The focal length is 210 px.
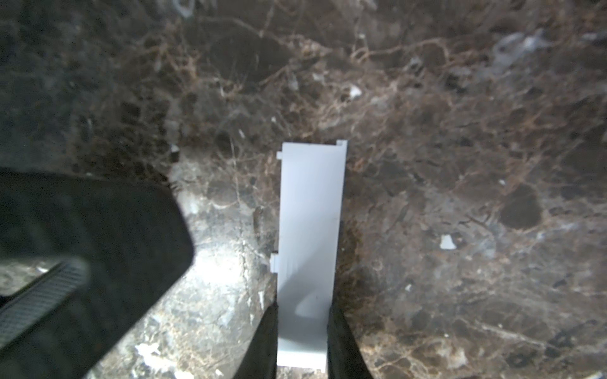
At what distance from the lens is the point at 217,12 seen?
75 mm

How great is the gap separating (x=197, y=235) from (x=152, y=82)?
59 millimetres

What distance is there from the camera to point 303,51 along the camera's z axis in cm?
7.7

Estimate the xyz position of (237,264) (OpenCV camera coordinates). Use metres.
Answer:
(-0.028, 0.029, 0.094)

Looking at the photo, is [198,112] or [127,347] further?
[127,347]

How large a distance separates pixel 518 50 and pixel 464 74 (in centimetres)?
1.9

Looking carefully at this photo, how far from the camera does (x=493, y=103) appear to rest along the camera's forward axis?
0.254 ft

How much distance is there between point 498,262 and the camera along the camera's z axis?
0.291ft

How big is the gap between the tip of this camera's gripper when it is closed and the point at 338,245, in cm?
3.5

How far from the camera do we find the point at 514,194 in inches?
3.27

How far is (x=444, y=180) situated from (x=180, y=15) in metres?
0.11

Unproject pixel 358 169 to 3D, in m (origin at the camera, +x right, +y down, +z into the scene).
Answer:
(0.023, -0.009, 0.084)

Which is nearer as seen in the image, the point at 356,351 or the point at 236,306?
the point at 356,351

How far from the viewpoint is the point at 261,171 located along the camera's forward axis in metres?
0.09

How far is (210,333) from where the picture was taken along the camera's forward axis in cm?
10.1

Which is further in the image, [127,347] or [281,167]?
[127,347]

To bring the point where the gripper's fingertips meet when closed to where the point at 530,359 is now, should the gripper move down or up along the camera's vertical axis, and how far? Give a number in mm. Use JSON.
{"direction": "down", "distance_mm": 20}

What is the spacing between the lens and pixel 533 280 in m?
0.09

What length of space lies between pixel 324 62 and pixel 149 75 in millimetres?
66

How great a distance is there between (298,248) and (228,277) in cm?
3.6

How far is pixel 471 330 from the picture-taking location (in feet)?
0.31

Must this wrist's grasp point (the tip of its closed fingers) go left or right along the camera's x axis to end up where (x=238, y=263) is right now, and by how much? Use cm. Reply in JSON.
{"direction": "left", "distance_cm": 2.8}

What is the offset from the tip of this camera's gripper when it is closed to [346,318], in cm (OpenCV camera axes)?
(2.0, 0.1, 0.1)

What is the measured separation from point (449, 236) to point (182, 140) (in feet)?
0.37

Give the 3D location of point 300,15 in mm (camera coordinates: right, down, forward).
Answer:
(0, -59, 74)
